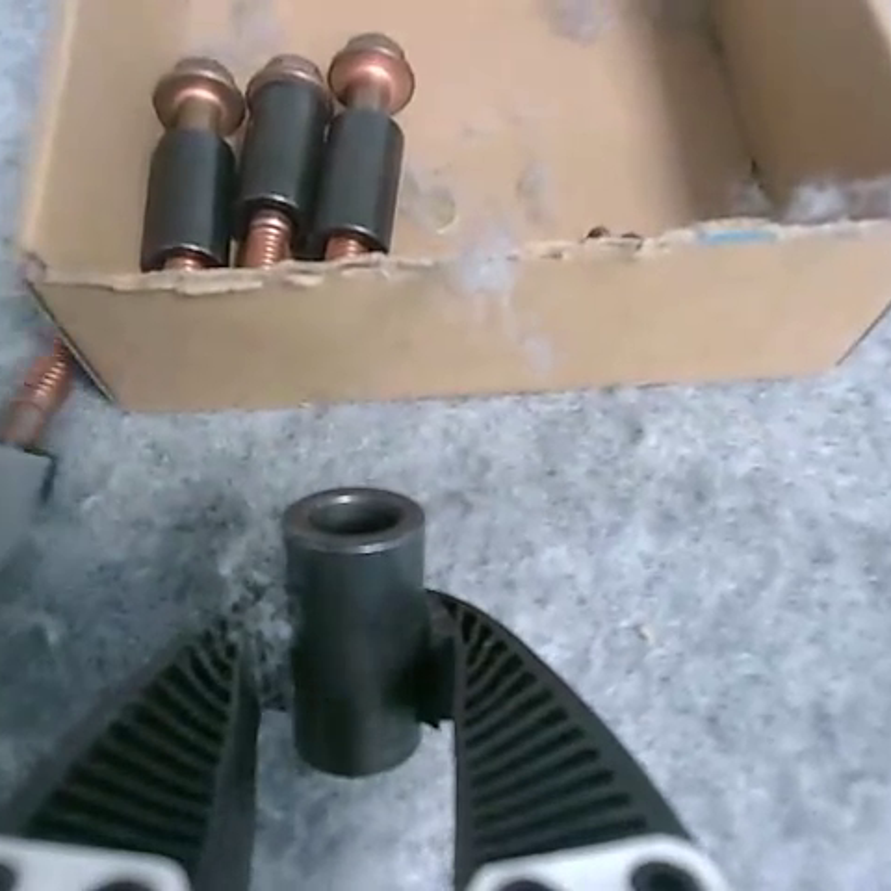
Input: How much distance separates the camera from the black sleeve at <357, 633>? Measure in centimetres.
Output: 10.5 centimetres.
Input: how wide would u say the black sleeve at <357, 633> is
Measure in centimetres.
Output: 1.8 centimetres.
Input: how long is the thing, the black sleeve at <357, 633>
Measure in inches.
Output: 1.5 inches.
